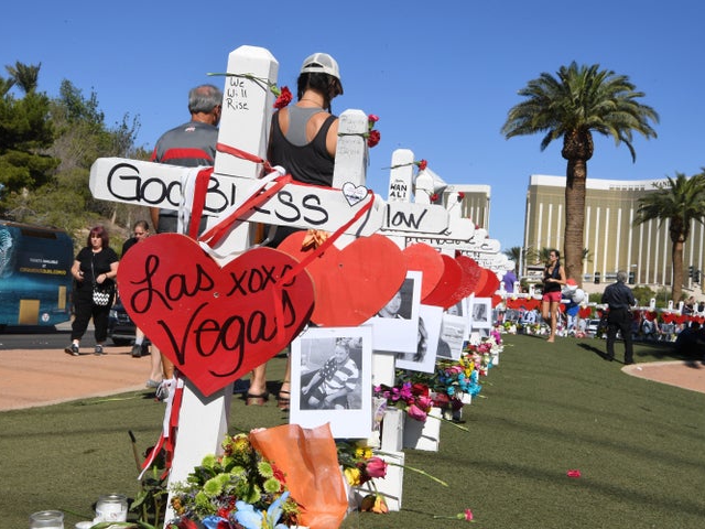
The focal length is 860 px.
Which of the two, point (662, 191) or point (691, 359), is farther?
point (662, 191)

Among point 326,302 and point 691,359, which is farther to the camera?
point 691,359

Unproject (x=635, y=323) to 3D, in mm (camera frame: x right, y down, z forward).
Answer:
(9127, 1904, 27617)

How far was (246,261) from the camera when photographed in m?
2.68

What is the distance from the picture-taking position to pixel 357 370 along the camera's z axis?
129 inches

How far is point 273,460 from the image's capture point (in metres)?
2.65

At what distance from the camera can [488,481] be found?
422 centimetres

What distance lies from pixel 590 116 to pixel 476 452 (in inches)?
1153

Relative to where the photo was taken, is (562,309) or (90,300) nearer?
(90,300)

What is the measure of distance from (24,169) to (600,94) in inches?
933

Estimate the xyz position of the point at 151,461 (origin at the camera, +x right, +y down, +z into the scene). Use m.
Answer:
(-0.67, 0.66, 2.86)

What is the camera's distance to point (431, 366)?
196 inches

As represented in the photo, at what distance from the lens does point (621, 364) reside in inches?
621

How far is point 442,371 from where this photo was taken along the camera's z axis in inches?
216

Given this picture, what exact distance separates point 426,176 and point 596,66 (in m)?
27.0

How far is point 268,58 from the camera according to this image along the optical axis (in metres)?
2.80

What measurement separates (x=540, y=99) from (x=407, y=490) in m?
31.5

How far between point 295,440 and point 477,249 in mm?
9447

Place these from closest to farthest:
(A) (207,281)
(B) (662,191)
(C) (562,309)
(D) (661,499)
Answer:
(A) (207,281)
(D) (661,499)
(C) (562,309)
(B) (662,191)

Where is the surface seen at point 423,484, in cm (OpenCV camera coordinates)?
(33, 102, 397)

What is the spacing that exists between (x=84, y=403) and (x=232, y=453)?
136 inches

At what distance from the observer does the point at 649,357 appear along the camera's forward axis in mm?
18733

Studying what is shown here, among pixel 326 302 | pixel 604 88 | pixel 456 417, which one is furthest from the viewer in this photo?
pixel 604 88
